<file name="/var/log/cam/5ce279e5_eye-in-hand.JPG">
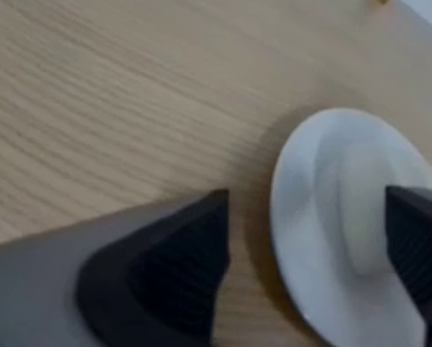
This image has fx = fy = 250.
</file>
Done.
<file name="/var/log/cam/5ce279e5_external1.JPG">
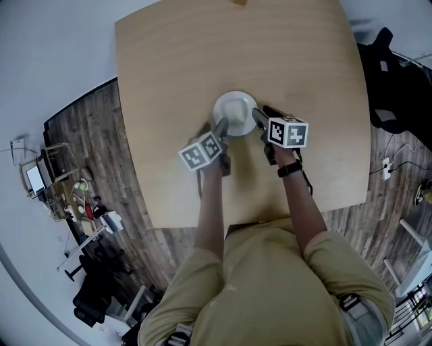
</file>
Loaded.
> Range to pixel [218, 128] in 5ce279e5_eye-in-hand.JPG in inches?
5.9 inches
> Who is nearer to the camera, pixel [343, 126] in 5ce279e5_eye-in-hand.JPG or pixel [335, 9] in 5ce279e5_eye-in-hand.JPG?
pixel [343, 126] in 5ce279e5_eye-in-hand.JPG
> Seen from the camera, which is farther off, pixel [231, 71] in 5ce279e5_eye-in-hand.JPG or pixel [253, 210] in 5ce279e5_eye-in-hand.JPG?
pixel [231, 71] in 5ce279e5_eye-in-hand.JPG
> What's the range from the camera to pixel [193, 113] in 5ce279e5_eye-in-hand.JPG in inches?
5.9 inches
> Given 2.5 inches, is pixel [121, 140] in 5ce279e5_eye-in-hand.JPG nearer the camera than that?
no
